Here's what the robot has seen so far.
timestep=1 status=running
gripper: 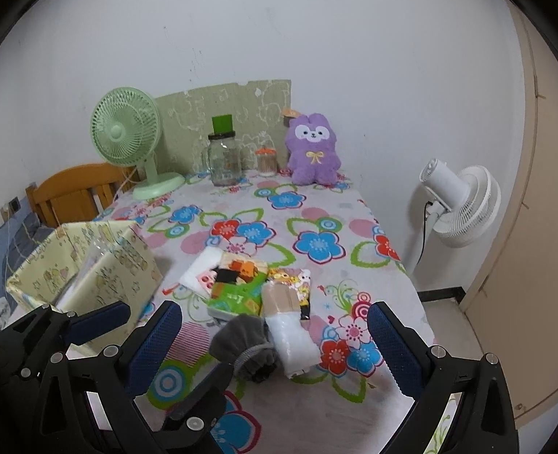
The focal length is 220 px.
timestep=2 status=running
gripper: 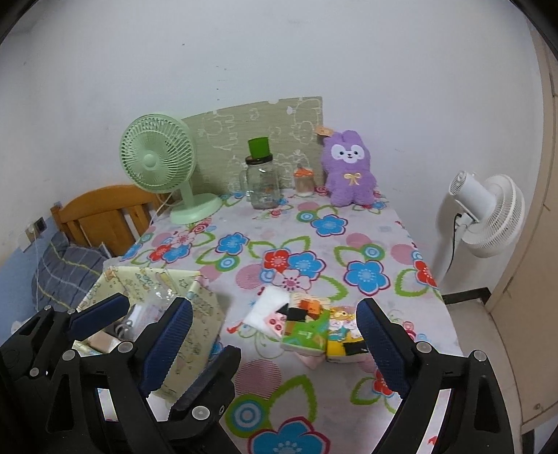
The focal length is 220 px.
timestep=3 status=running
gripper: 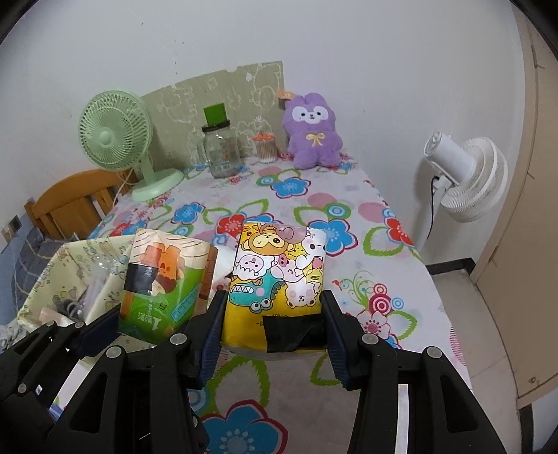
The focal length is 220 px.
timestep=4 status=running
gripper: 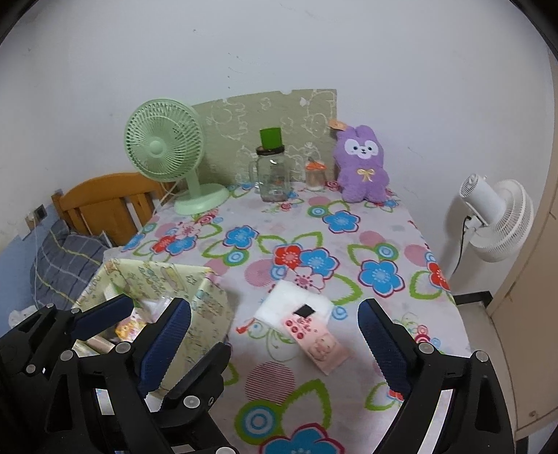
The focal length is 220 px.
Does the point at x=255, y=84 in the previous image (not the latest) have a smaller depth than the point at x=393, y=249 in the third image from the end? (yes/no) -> No
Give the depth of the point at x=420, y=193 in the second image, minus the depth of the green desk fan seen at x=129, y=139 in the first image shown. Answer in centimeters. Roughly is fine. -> 24 centimeters
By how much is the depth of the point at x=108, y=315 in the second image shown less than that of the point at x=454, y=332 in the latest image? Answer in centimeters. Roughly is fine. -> 10 centimeters
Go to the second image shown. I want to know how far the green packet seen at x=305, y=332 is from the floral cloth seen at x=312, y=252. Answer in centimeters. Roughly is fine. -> 20 centimeters
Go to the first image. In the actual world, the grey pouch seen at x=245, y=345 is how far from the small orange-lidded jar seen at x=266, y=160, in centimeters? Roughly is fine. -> 51 centimeters
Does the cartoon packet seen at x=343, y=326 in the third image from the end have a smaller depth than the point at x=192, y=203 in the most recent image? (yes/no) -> Yes
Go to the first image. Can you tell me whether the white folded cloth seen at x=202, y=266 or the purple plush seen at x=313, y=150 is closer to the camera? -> The white folded cloth
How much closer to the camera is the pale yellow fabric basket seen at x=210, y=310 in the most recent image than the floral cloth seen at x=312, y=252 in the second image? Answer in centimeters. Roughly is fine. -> 19 centimeters
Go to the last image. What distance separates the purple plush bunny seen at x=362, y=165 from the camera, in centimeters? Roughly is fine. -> 51 centimeters
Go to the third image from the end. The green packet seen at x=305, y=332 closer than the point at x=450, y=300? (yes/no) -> Yes
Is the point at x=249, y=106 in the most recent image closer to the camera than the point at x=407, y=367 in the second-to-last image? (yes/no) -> No
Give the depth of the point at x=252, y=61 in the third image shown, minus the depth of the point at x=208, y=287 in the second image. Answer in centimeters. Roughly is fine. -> 22 centimeters
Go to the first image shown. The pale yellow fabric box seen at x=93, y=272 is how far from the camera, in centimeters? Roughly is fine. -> 15 centimeters
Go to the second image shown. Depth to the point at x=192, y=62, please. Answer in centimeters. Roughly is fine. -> 51 centimeters
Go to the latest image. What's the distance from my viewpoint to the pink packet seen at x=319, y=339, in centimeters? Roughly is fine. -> 24 centimeters
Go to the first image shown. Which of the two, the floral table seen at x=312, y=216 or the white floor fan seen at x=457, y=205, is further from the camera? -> The white floor fan
